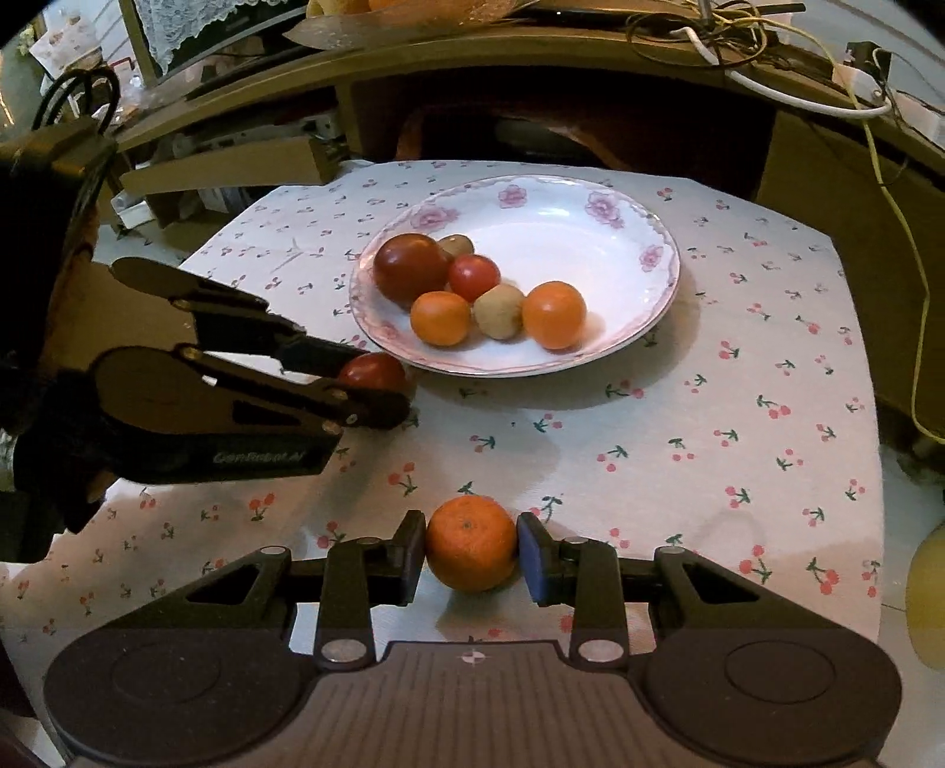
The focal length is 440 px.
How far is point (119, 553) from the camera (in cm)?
18.7
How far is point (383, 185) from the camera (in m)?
0.37
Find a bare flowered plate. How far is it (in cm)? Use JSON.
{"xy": [579, 233], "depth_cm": 26.2}
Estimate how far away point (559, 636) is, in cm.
14.6
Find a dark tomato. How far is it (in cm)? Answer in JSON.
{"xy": [411, 265], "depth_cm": 22.1}
